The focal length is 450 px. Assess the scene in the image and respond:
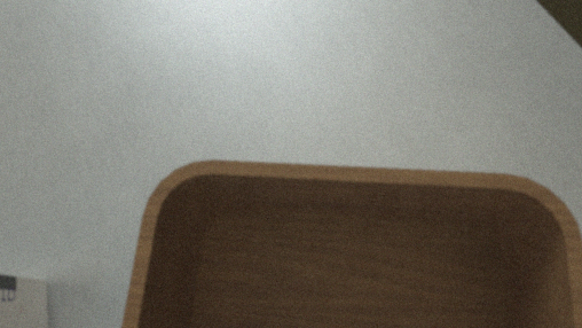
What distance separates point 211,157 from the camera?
0.200 m

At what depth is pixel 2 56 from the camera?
22.9 cm

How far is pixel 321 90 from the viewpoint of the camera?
0.206m

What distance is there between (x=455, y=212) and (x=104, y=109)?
161 mm

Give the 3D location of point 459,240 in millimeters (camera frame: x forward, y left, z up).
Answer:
(176, -66, -30)

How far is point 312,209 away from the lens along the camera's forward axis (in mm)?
177

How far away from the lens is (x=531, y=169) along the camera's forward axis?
18.5 cm

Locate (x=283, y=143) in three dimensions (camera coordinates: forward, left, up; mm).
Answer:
(199, 3, 9)

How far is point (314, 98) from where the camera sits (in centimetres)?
20.5

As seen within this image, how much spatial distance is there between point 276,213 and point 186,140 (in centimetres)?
5.5

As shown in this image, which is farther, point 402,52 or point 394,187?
point 402,52

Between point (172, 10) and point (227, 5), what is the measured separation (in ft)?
0.092

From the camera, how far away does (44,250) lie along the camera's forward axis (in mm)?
194

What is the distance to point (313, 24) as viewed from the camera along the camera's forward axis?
0.714ft

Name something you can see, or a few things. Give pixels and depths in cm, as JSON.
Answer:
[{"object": "bin", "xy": [358, 270], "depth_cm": 17.6}]

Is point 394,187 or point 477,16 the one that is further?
point 477,16

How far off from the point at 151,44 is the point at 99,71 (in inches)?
1.13
